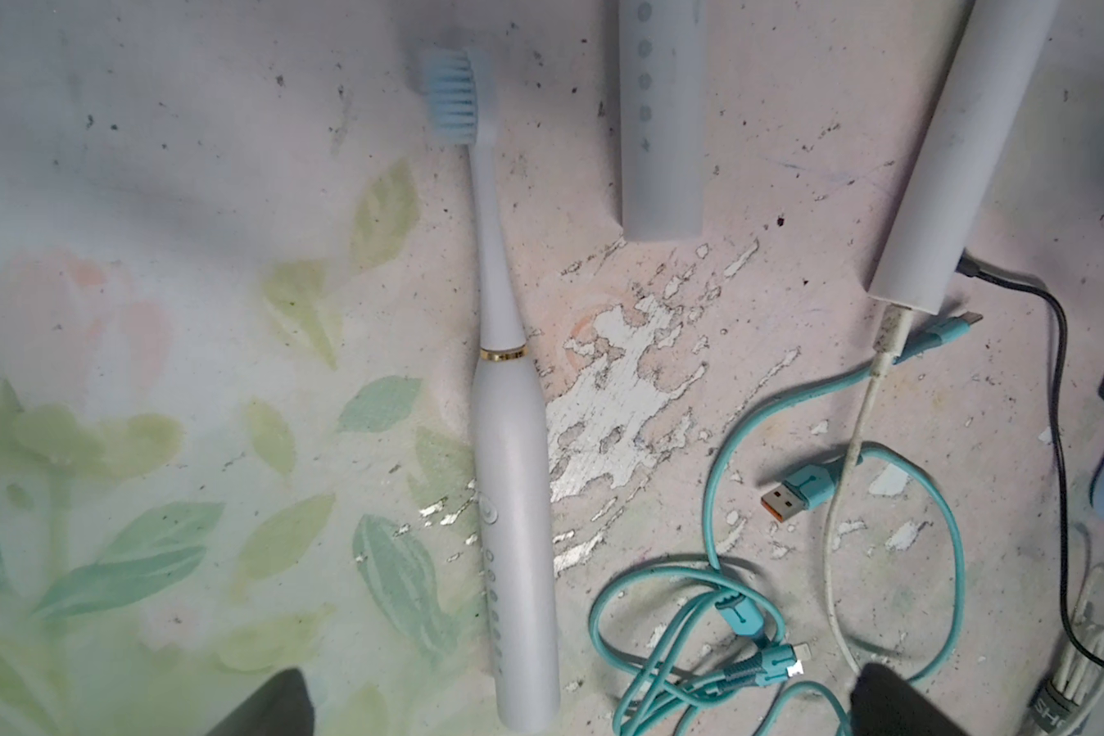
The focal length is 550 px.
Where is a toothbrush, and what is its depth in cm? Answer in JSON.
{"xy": [459, 73], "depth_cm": 13.7}
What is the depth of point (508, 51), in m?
0.154
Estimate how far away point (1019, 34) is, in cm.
17.7
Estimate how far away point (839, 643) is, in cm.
26.5
